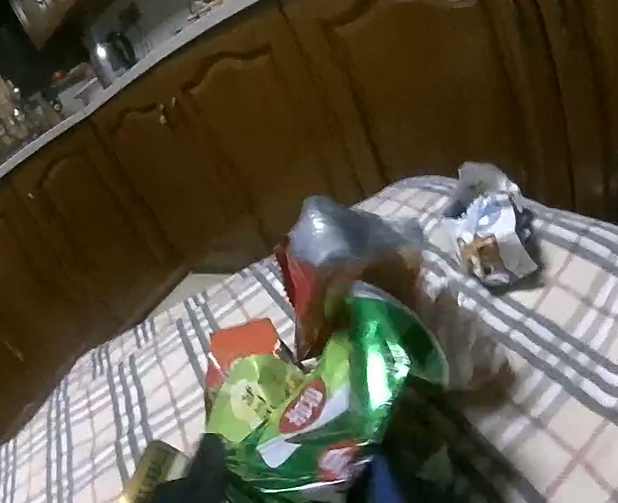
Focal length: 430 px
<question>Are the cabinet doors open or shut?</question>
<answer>Shut</answer>
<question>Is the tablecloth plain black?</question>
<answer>No, it's pale with a checked pattern</answer>
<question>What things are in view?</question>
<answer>Shiny wrappers, a checked cloth, wooden cabinets, a kettle and a cluttered counter</answer>
<question>Estimate the depth separation of the point at (47,303) relative to the point at (387,352). Use mm. Roughly is fine.</question>
<answer>1087</answer>
